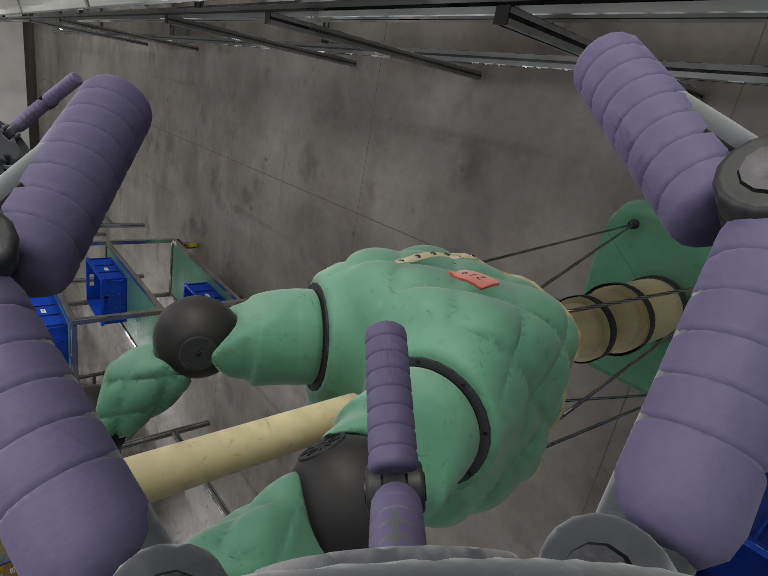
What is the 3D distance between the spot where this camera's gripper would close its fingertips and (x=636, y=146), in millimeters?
63

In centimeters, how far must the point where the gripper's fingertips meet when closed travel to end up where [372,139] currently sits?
244.4

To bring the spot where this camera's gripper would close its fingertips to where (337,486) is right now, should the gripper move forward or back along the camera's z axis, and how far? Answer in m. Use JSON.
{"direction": "forward", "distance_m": 0.302}

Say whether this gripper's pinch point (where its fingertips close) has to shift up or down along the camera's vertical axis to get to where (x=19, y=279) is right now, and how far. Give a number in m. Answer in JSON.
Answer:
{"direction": "down", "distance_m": 0.023}

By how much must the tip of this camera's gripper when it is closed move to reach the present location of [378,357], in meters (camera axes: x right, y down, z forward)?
(0.001, 0.045, 0.030)

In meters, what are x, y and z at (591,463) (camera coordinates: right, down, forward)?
(0.716, 0.606, 1.766)

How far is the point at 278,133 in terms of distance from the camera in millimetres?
3121

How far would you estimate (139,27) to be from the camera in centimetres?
483.6

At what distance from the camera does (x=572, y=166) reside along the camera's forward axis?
1.717 metres

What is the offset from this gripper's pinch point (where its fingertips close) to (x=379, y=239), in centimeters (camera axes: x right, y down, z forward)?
(-1.9, -21.3, 237.4)

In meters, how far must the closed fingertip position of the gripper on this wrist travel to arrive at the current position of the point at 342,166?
2.623

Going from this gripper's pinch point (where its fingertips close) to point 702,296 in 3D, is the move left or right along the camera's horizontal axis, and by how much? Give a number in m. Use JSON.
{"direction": "right", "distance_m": 0.043}

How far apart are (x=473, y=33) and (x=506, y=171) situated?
0.557 m

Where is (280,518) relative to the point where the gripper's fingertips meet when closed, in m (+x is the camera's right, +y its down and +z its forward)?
(-0.078, 0.204, 0.273)

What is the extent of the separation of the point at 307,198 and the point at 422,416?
2552 mm

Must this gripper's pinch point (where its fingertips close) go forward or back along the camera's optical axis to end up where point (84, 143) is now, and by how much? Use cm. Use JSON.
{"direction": "back", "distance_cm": 4.1}

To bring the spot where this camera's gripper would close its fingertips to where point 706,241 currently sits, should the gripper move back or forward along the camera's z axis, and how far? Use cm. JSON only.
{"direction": "back", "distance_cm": 5.2}

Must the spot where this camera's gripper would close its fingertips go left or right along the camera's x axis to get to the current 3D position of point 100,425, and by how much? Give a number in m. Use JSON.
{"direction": "left", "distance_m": 0.032}

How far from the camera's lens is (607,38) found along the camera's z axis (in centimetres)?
9.8

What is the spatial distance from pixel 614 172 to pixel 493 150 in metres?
0.484
